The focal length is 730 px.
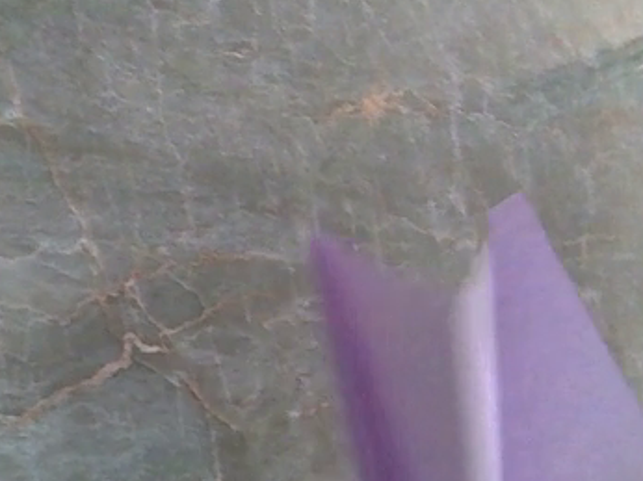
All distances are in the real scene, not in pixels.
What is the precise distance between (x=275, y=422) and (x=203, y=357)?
3.6 cm

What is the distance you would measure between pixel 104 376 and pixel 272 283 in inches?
2.81

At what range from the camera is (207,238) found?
0.220m

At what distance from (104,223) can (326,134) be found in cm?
10.7

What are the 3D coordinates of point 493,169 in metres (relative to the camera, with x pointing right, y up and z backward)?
(0.081, 0.033, -0.371)

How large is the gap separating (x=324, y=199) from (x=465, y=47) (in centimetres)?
14.6

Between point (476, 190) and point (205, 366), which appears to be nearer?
point (205, 366)

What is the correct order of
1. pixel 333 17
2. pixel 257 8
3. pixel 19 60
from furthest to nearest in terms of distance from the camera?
pixel 333 17 > pixel 257 8 > pixel 19 60

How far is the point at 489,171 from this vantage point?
0.367 metres

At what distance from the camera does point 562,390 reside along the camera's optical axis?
189 mm

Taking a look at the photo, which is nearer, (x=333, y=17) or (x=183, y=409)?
(x=183, y=409)

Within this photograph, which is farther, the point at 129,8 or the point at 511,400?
the point at 129,8

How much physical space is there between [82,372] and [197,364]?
1.53 inches

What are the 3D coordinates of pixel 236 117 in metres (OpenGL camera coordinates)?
(-0.028, 0.039, -0.240)

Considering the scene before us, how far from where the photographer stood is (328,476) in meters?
0.242

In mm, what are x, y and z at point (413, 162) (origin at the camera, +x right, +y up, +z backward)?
(37, 32, -317)

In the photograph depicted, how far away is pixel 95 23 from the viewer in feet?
0.669

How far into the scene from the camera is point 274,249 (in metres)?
0.242

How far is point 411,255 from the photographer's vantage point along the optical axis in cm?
30.2

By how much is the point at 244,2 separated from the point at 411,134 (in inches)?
3.87

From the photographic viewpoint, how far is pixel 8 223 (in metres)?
0.171

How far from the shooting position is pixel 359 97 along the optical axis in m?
0.295

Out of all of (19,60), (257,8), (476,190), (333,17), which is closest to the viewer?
(19,60)
